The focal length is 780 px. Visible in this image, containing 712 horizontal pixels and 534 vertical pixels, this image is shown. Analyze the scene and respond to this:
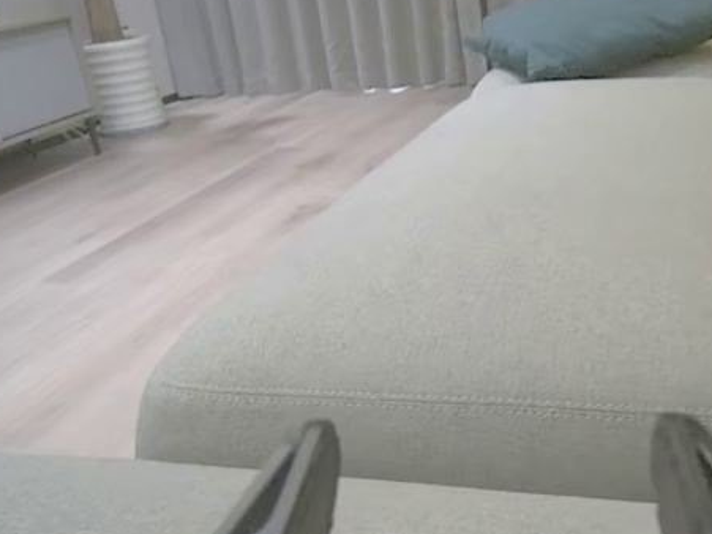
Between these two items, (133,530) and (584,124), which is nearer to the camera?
(133,530)

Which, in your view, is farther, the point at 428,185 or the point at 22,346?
the point at 22,346

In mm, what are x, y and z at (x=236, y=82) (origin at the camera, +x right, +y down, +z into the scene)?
(-578, -904, 4216)

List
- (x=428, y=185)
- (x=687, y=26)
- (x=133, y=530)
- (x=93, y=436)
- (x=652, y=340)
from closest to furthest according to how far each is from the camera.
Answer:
(x=133, y=530) < (x=652, y=340) < (x=428, y=185) < (x=93, y=436) < (x=687, y=26)

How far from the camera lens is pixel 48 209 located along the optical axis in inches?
102.21

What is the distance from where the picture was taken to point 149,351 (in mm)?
1496

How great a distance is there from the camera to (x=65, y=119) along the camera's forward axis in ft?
10.309

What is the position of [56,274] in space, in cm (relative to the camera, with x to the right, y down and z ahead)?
(-70.1, 2.6, 199.5)

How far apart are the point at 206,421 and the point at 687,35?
1315mm

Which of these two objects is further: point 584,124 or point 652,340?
point 584,124

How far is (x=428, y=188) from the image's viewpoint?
901 mm

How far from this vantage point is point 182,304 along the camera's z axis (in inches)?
67.14

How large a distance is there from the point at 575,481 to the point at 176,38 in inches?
160.91

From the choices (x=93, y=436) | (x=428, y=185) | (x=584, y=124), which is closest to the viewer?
(x=428, y=185)

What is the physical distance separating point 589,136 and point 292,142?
2.073m

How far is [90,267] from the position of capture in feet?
6.577

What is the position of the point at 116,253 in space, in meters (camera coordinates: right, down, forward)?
(-0.585, -0.024, 2.074)

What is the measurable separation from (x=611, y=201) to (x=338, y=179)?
171.9 cm

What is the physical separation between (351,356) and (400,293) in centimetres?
8.2

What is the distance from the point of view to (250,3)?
4.034 meters

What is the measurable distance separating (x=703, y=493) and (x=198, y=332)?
61.4 cm

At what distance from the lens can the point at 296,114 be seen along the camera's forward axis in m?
3.562

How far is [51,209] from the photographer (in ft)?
8.500
